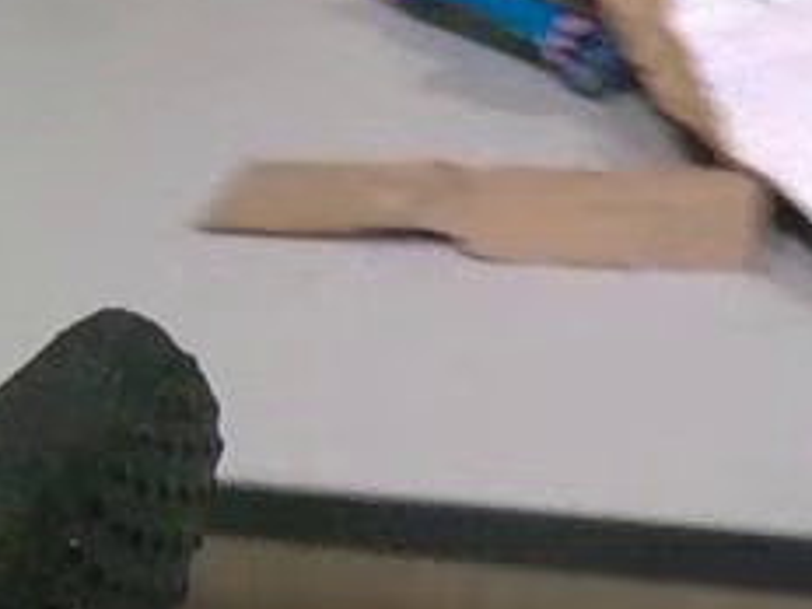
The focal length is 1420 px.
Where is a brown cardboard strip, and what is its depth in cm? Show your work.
Location: (533, 215)
Edges: (212, 206), (764, 221)
Apparent span = sqrt((764 - 212)^2 + (221 - 206)^2) = 552 px
Real span: about 16.0 cm
Distance from the camera = focal length * real span / apparent span = 1420 * 16.0 / 552 = 41.2 cm
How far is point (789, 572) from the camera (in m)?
0.28
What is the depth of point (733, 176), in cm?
40.5
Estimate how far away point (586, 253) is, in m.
0.39
